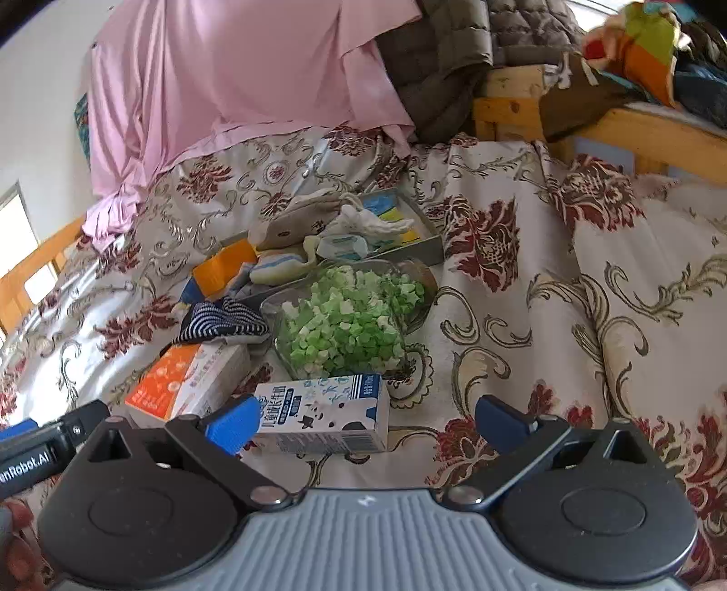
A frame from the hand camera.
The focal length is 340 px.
> Is distance camera to point [98, 291] smaller than 90 cm?
[1] Yes
[2] No
[1]
> Which is closest to the camera between point [375, 371] and point [563, 335]?
[1] point [375, 371]
[2] point [563, 335]
[2]
> Give an estimate of the distance between point [375, 371] and point [284, 102].
[1] 62.0 cm
[2] 99.7 cm
[3] 38.6 cm
[2]
> Q: distance between point [417, 55] and point [499, 221]?
[1] 57.4 cm
[2] 82.2 cm
[1]
> Estimate the extra distance from the camera to point [284, 102] compared with point [438, 144].
[1] 18.6 cm
[2] 27.2 cm
[1]
> Need to know if point [417, 55] is further from the camera than point [499, 221].
[1] Yes
[2] No
[1]
